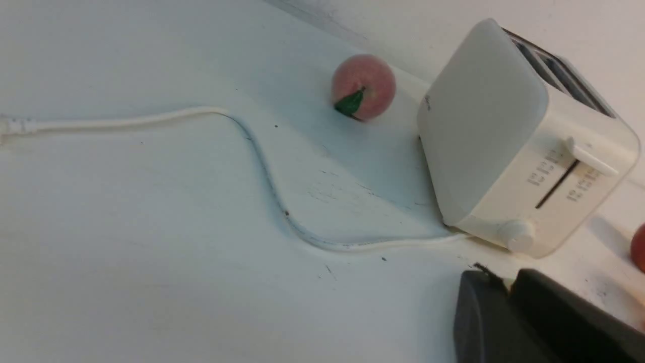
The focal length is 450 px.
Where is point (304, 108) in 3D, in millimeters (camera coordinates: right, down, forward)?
(-24, -91, 529)

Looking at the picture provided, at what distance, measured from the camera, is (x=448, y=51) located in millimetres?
755

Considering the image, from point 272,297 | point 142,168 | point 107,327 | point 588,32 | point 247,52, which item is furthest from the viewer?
point 588,32

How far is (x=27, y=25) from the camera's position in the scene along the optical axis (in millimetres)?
412

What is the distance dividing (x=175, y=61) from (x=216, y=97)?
0.063 m

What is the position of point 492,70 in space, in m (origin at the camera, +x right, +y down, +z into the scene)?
(0.169, -0.118, 0.460)

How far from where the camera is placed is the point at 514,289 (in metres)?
0.109

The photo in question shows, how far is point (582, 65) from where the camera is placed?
2.453 feet

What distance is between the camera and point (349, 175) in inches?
18.43

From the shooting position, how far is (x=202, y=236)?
32.6cm

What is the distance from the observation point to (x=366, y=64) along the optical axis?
1.755 feet

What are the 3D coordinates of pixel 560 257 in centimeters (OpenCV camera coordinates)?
(28.0, 8.4, 54.3)

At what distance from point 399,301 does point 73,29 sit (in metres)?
0.394

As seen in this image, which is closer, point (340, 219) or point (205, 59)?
point (340, 219)

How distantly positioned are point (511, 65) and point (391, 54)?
356 millimetres

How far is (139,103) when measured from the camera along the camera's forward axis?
15.84 inches

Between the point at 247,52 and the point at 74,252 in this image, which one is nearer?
the point at 74,252

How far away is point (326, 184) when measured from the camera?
1.442 ft

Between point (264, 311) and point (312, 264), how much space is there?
63 millimetres

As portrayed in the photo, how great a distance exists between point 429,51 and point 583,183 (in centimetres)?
42.3

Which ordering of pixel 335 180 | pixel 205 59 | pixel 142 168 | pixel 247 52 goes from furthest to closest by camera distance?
1. pixel 247 52
2. pixel 205 59
3. pixel 335 180
4. pixel 142 168

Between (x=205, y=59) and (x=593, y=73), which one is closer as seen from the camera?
(x=205, y=59)
